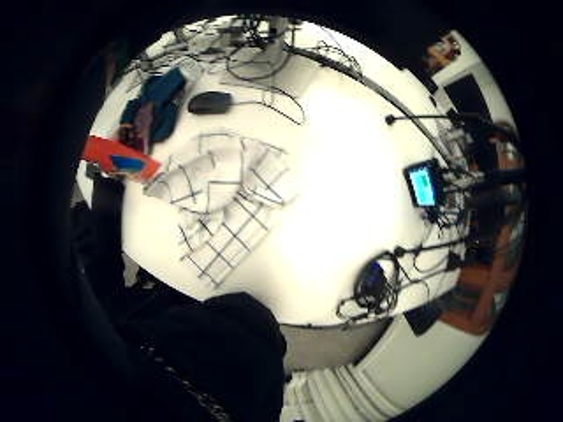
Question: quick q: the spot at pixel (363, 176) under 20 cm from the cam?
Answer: No

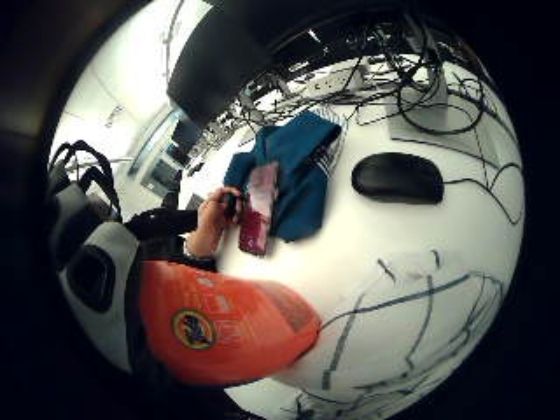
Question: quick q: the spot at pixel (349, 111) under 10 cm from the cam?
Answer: No

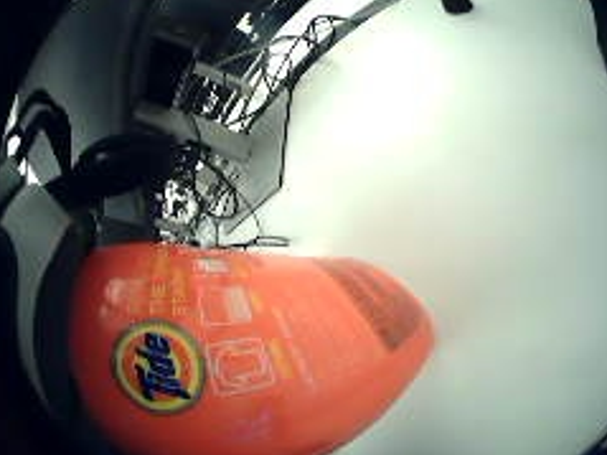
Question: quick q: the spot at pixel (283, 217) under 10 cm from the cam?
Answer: No

